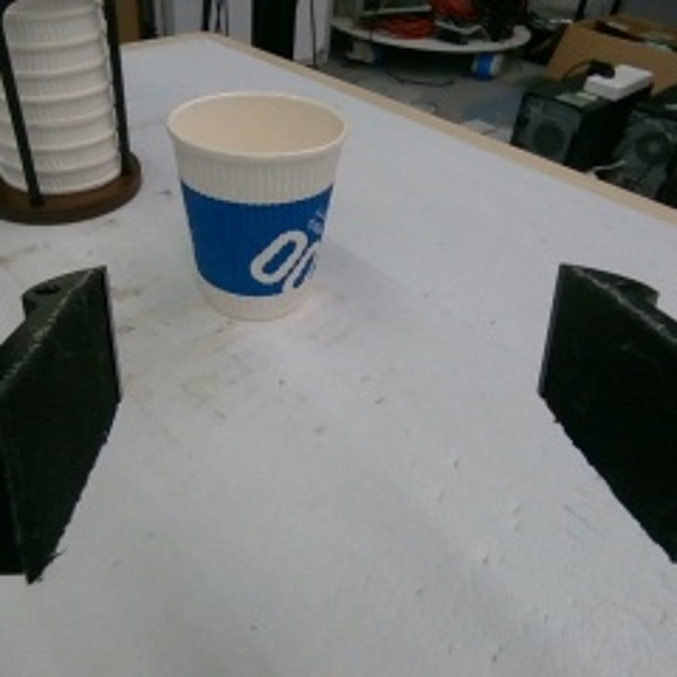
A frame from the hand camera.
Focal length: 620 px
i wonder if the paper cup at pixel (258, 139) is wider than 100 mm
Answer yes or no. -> no
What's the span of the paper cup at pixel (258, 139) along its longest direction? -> 111 mm
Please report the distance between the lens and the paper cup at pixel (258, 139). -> 312 mm
